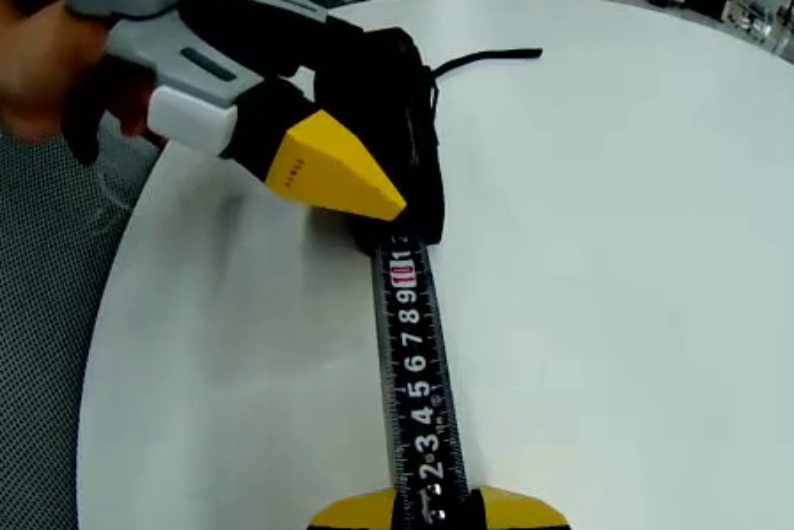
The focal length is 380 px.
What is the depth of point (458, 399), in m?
0.139
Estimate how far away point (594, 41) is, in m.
0.285
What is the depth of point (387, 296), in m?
0.138
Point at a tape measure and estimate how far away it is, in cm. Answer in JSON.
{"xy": [426, 452], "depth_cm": 11.4}
